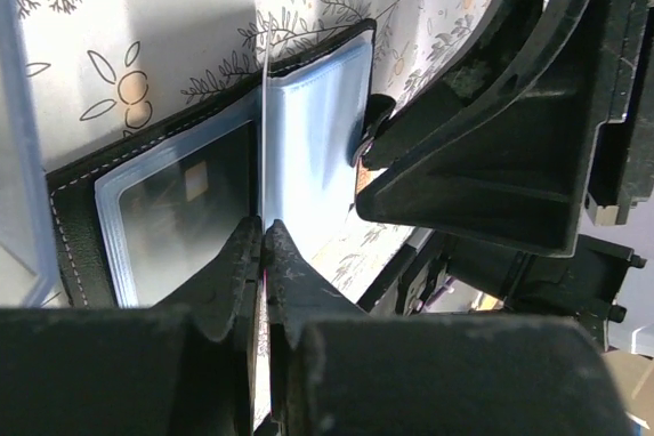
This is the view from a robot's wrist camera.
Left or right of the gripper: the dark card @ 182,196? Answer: Left
